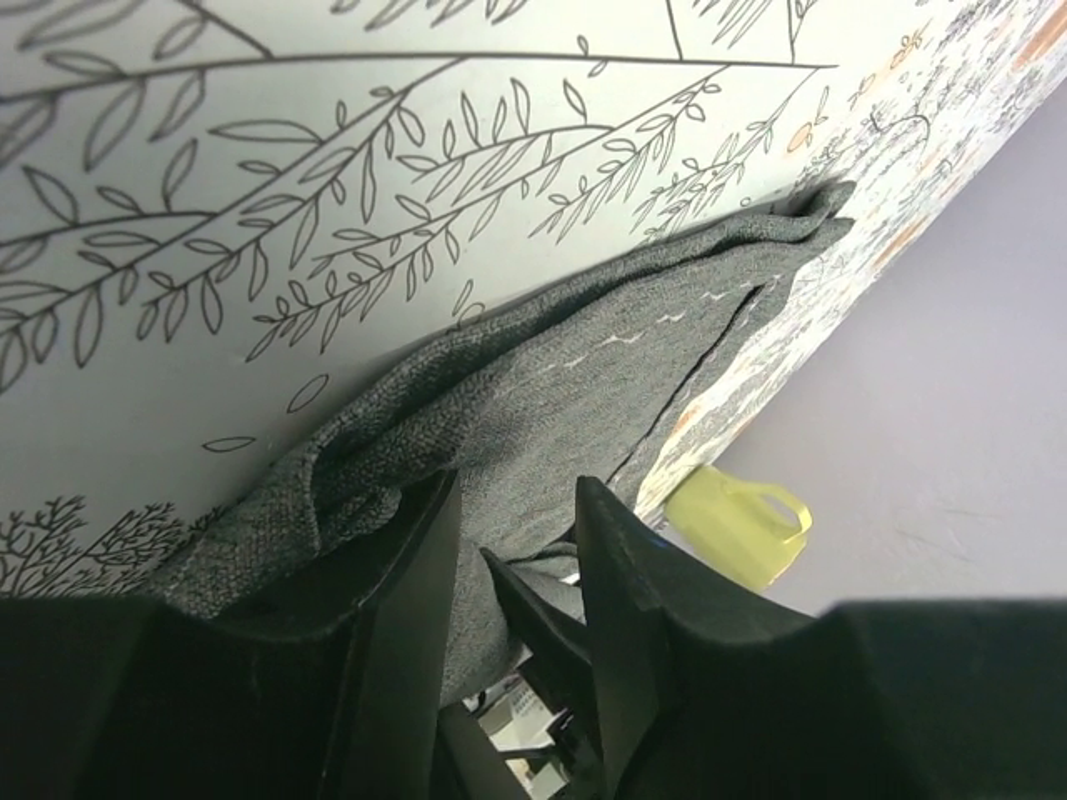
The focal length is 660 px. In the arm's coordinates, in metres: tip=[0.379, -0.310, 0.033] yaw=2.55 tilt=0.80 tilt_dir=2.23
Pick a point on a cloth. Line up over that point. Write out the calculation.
Cloth: pixel (564, 387)
Where the gripper would land: (483, 455)
Error right in the image ≈ 0.025 m
Error up in the image ≈ 0.000 m
Image right, in the arm's axes = (cos(yaw), sin(yaw)) = (cos(2.55), sin(2.55)) = (-0.830, 0.558)
Image up, in the arm's axes = (-sin(yaw), cos(yaw)) = (-0.558, -0.830)
Move = error right · image right + error up · image up = 0.025 · (-0.830, 0.558) + 0.000 · (-0.558, -0.830) = (-0.021, 0.014) m
Target = tip + move = (0.379, -0.310) + (-0.021, 0.014) = (0.358, -0.296) m
Length of the move = √((-0.021)² + 0.014²) = 0.025 m
Lined up already (within 0.02 m)? 0.025 ≥ 0.02, so no
